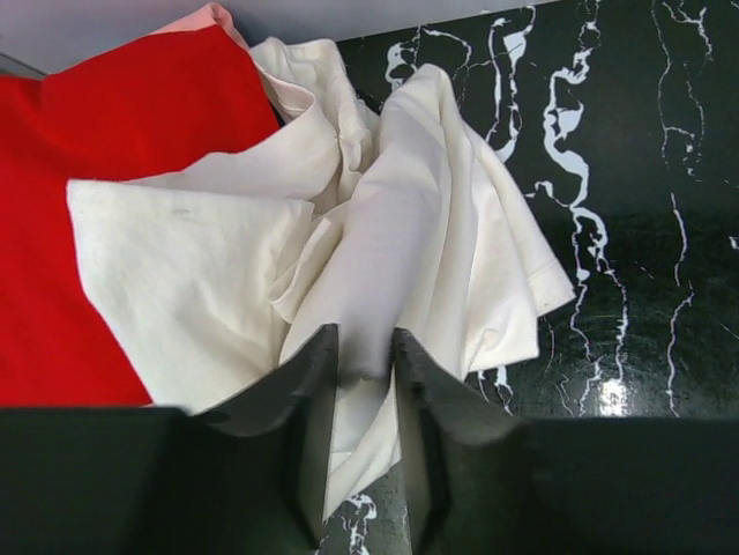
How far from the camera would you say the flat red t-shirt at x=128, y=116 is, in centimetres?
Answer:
Maybe 24.3 cm.
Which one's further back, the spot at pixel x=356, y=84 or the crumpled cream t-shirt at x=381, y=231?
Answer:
That's the spot at pixel x=356, y=84.
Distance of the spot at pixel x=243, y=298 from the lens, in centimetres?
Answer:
Estimated at 20.2 cm.
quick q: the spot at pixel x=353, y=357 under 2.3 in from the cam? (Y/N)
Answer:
N
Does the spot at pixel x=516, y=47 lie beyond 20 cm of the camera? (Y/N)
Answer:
Y
